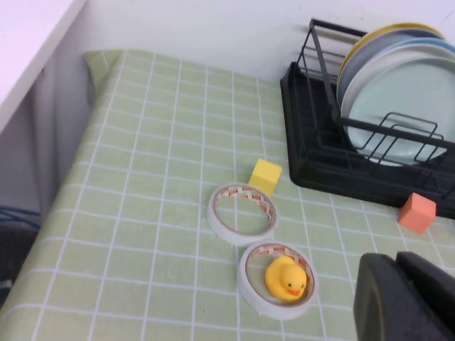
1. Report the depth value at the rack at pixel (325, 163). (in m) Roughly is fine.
Approx. 0.65 m.
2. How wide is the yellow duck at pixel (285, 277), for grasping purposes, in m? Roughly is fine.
Approx. 0.05 m.
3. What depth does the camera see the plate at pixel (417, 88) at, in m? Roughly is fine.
Approx. 0.66 m.
